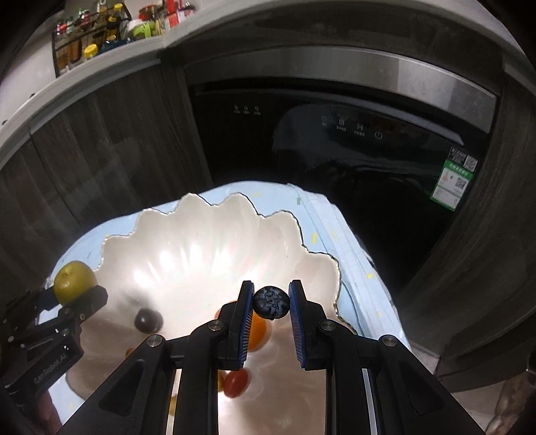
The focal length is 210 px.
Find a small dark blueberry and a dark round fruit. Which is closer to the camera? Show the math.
Small dark blueberry: pixel (271, 302), depth: about 11.1 cm
Dark round fruit: pixel (148, 320), depth: about 17.0 cm
Comparison: 11.1 < 17.0
Answer: small dark blueberry
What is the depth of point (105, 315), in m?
0.17
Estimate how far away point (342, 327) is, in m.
0.08
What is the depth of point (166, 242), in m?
0.23
